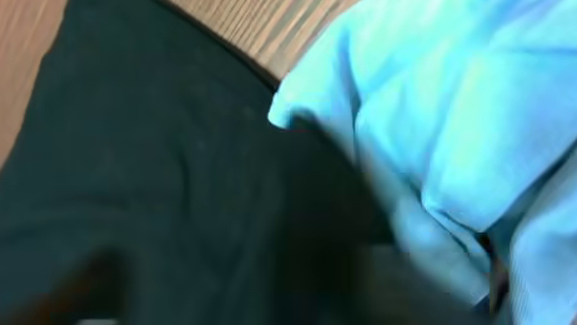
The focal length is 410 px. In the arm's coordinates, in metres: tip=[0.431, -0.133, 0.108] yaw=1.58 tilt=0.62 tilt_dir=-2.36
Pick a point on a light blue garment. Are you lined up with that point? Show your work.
Light blue garment: pixel (470, 81)
Where the gripper would land if it went straight down: (345, 192)
Gap right in the picture ≈ 0.049 m
Gap up in the picture ≈ 0.048 m
Picture right, in the arm's axes = (cos(yaw), sin(yaw)) = (cos(1.58), sin(1.58)) = (-0.009, 1.000)
Picture up, in the arm's axes = (-sin(yaw), cos(yaw)) = (-1.000, -0.009)
Move = gap right * picture right + gap up * picture up = 0.049 * (-0.009, 1.000) + 0.048 * (-1.000, -0.009) = (-0.048, 0.049) m
New position = tip + move = (0.431, -0.133) + (-0.048, 0.049) = (0.383, -0.084) m
Distance to move = sqrt((-0.048)^2 + 0.049^2) = 0.069 m
Lined up (within 0.02 m)? 0.069 >= 0.02, so no
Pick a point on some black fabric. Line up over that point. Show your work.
Black fabric: pixel (154, 178)
Where the gripper would land if it went straight down: (345, 192)
Gap right in the picture ≈ -0.123 m
Gap up in the picture ≈ -0.005 m (measured in the arm's xy plane; from this camera angle, the point appears above the landing spot)
Picture right, in the arm's axes = (cos(yaw), sin(yaw)) = (cos(1.58), sin(1.58)) = (-0.009, 1.000)
Picture up, in the arm's axes = (-sin(yaw), cos(yaw)) = (-1.000, -0.009)
Move = gap right * picture right + gap up * picture up = -0.123 * (-0.009, 1.000) + (-0.005) * (-1.000, -0.009) = (0.006, -0.123) m
New position = tip + move = (0.431, -0.133) + (0.006, -0.123) = (0.437, -0.256) m
Distance to move = sqrt(0.006^2 + (-0.123)^2) = 0.123 m
Lined up to begin with (within 0.02 m)? 0.123 >= 0.02, so no
